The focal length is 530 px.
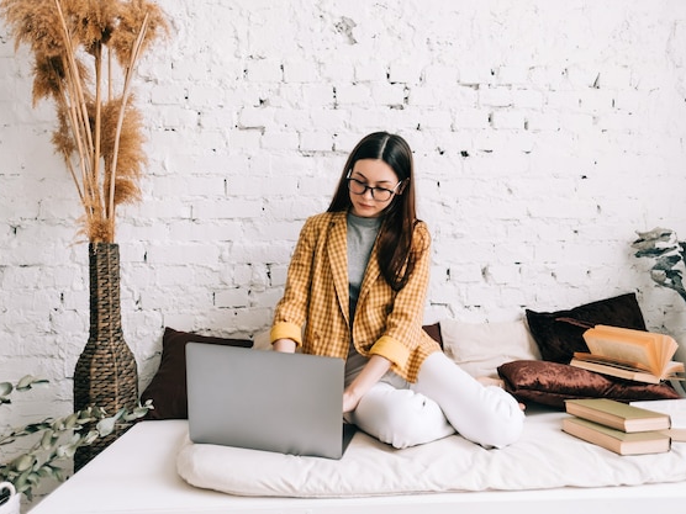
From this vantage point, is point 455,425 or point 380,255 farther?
point 380,255

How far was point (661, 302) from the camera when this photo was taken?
2240 millimetres

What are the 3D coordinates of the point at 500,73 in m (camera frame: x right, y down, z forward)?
(0.65, -0.76, 2.18)

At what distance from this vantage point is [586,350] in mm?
1909

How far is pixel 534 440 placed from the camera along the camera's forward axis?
139 centimetres

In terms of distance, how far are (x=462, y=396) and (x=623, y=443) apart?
399 mm

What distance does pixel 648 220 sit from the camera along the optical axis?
7.32 feet

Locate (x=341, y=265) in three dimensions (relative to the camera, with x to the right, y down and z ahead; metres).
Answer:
(-0.01, 0.03, 1.71)

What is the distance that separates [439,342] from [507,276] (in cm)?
43

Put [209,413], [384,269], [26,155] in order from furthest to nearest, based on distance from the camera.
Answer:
[26,155] > [384,269] > [209,413]

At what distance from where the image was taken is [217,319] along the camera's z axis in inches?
83.6

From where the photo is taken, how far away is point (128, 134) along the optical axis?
6.22 ft

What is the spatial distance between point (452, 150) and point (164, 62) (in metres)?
1.21

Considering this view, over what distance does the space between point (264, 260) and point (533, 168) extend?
1.18m

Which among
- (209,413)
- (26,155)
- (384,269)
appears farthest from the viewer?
(26,155)

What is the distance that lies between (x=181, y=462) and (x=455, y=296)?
1311mm

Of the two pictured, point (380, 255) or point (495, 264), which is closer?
point (380, 255)

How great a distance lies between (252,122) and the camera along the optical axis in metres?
2.12

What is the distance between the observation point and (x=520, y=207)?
2195mm

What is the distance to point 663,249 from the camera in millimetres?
2033

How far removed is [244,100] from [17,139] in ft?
2.89

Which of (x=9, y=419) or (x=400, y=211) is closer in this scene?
(x=400, y=211)

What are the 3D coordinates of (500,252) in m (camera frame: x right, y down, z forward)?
(0.66, -0.02, 2.19)
